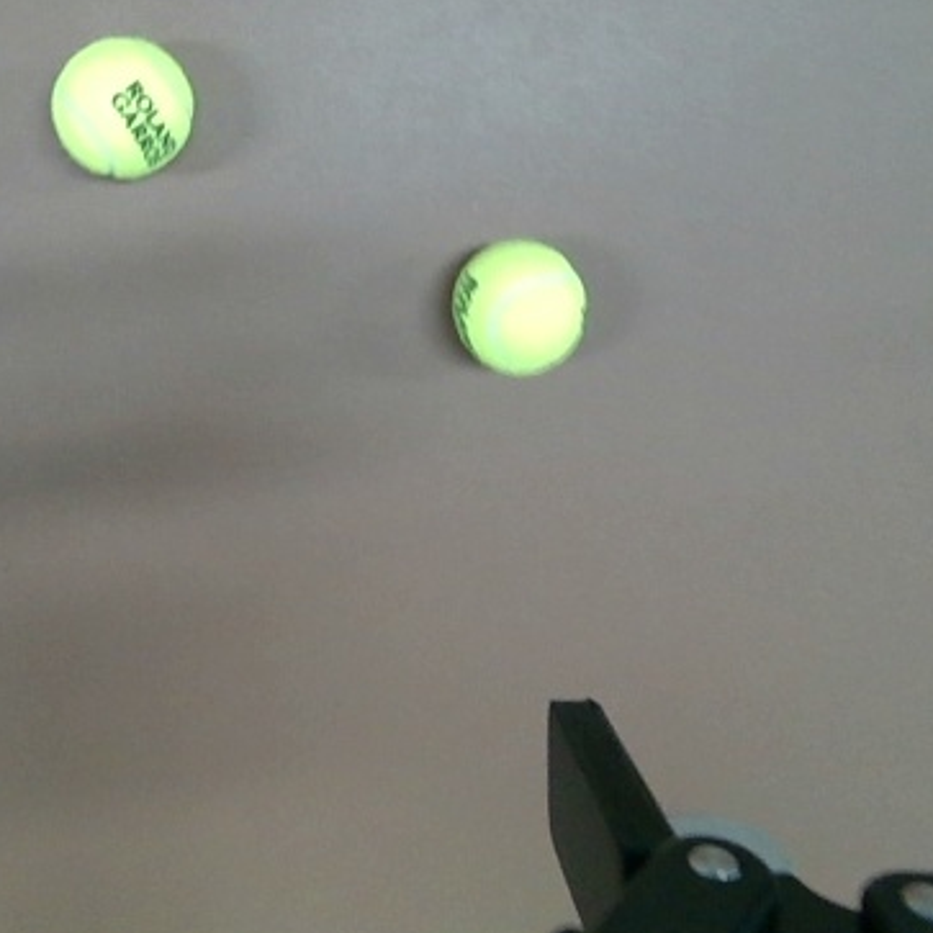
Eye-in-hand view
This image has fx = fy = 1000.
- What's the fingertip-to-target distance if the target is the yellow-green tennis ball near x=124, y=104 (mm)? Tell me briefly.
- From the fingertips, the distance to the yellow-green tennis ball near x=124, y=104 comes to 367 mm.
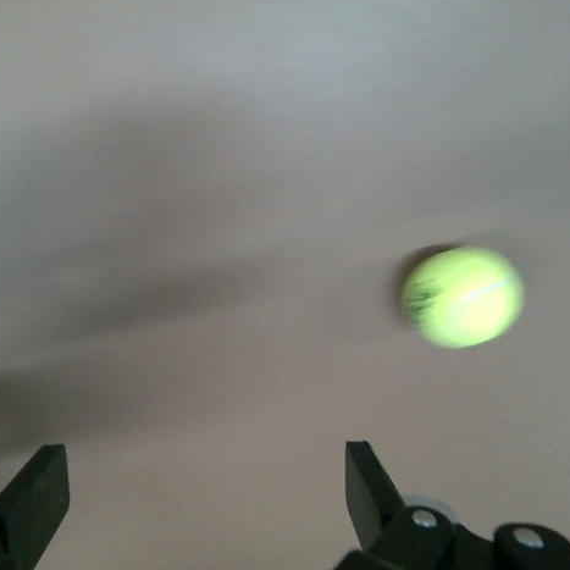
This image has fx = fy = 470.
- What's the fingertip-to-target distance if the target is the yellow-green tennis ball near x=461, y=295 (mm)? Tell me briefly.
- From the fingertips, the distance to the yellow-green tennis ball near x=461, y=295 comes to 216 mm.
